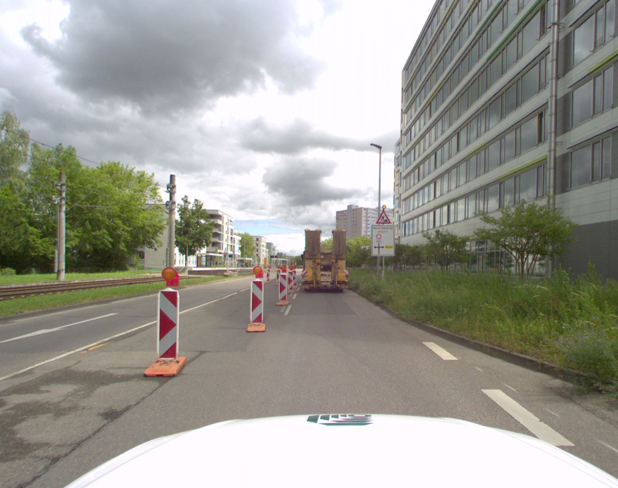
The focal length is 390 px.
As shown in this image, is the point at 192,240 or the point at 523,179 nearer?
the point at 523,179

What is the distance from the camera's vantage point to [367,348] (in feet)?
23.5

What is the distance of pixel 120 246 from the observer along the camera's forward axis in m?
59.5

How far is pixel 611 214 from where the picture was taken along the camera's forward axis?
17.5 meters

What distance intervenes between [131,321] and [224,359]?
5581 millimetres

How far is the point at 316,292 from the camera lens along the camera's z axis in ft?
72.7

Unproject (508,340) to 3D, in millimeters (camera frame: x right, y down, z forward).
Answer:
(3392, 1605, 6365)

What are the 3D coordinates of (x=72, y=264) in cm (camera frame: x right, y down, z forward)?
(-3177, 291, 5564)

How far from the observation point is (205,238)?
74.1 meters

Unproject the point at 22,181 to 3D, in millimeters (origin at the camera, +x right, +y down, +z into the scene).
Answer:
(-32977, -7027, 48611)

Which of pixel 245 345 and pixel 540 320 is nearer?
pixel 540 320

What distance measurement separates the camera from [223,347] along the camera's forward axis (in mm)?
7337

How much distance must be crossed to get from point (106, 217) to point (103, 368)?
54912 mm

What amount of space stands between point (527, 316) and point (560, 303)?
0.63m

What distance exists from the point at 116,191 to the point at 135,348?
62.7 metres

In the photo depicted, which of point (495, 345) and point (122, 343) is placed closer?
point (495, 345)

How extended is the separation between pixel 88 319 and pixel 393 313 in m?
8.53

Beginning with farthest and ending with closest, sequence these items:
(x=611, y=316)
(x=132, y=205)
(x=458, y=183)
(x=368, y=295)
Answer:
(x=132, y=205) > (x=458, y=183) > (x=368, y=295) > (x=611, y=316)

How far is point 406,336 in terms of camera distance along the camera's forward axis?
823 cm

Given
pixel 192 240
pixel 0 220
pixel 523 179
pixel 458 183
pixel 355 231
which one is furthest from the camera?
pixel 192 240

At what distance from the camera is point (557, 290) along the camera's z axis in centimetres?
764

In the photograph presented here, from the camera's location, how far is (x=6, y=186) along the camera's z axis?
1807 inches

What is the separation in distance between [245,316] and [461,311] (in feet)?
19.9
